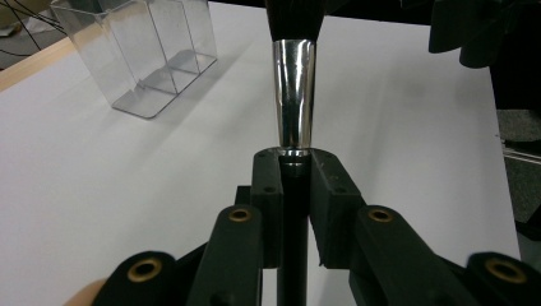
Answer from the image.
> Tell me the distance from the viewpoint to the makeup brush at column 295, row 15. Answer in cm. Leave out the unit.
8.1
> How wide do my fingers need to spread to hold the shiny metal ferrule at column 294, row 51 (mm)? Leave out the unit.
11
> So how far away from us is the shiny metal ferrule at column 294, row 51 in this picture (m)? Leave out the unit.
0.081
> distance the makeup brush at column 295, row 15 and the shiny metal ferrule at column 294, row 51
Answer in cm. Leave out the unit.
1.0
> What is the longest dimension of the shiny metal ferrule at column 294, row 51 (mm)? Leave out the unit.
34
